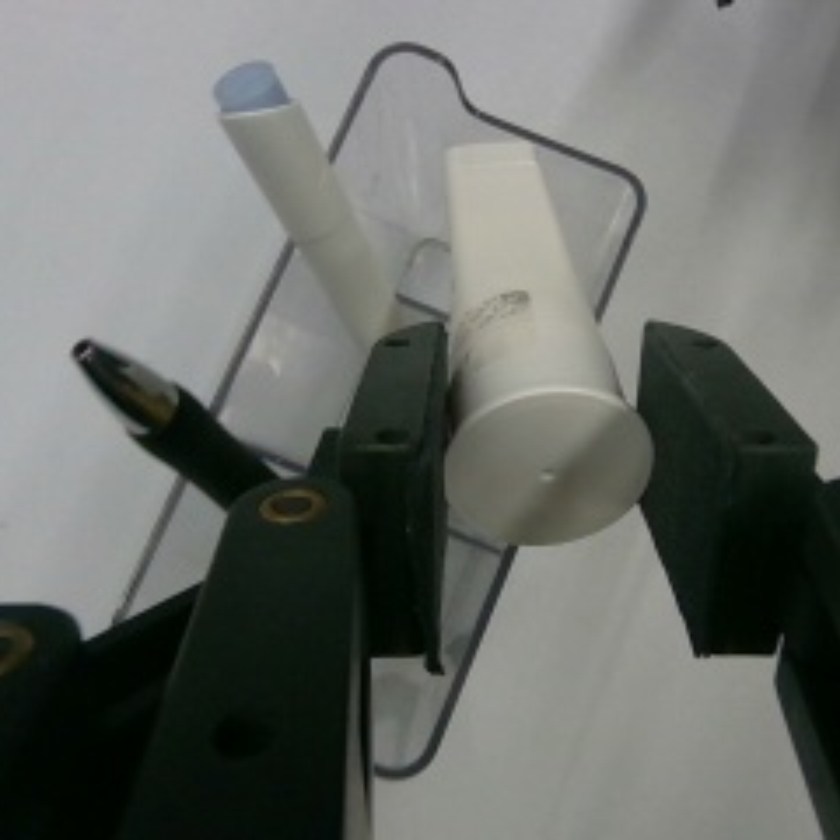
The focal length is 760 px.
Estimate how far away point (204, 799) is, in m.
0.05
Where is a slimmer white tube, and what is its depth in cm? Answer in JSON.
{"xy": [309, 190], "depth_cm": 12.6}
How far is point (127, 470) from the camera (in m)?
0.24
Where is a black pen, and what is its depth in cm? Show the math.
Location: (169, 425)
Opposite edges: (141, 446), (192, 393)
Span in pixels = √((192 − 141)² + (446 − 393)²) = 74 px
Physical span ≈ 1.1 cm
Depth = focal length × physical span ÷ span in pixels = 760 × 1.1 ÷ 74 = 11.3 cm
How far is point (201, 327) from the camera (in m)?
0.24
